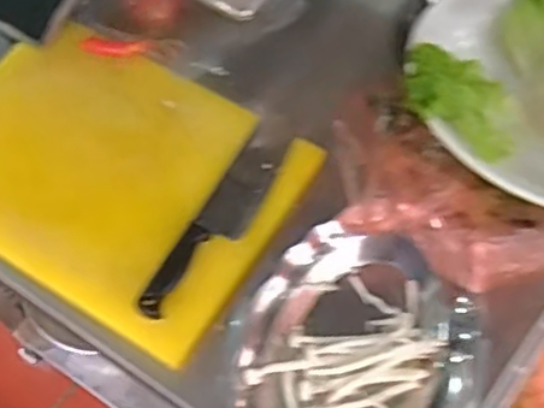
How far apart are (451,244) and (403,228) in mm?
52

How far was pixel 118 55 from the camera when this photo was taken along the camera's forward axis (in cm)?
89.9

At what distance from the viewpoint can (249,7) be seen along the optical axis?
79.2cm

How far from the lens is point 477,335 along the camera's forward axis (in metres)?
0.744

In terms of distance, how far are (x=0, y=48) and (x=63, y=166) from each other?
0.214 metres

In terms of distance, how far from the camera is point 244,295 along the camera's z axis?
2.531ft

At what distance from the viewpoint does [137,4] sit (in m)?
0.947

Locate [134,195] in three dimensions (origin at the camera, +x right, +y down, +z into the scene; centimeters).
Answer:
(-15.5, -0.8, 81.5)

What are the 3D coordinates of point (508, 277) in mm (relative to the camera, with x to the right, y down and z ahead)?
(221, 71, 716)

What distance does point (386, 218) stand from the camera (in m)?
0.780

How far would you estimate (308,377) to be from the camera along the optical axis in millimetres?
744

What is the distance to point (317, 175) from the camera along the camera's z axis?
0.840 m

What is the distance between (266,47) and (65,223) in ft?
1.086

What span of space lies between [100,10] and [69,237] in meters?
0.364

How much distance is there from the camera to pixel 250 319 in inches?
28.85

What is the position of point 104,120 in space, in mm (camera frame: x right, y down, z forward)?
(-197, -95, 857)

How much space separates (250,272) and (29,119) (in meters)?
0.315

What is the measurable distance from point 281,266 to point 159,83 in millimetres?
270
